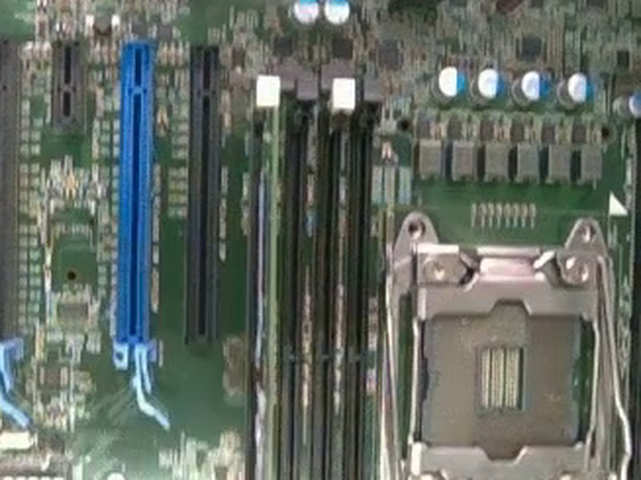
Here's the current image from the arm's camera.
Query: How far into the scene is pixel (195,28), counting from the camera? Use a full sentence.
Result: The z-distance from the camera to pixel (195,28) is 0.239 m.
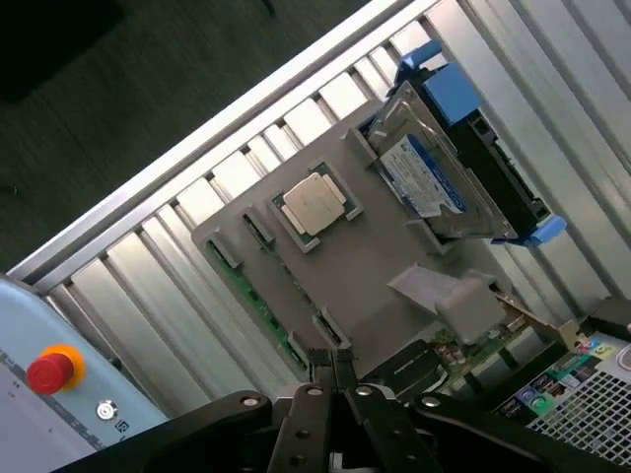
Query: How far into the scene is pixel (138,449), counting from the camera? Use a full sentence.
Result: The z-distance from the camera to pixel (138,449) is 0.077 m.
